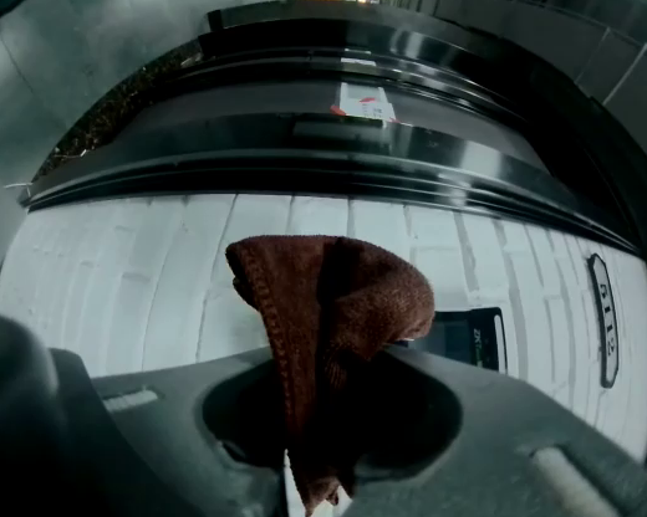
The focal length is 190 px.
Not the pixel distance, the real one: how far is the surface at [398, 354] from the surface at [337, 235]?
12.0 centimeters

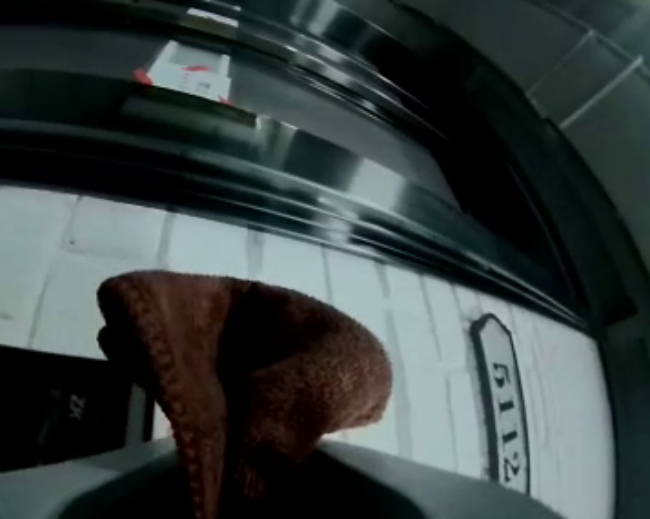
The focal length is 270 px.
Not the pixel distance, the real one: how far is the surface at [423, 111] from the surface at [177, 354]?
160.4 centimeters

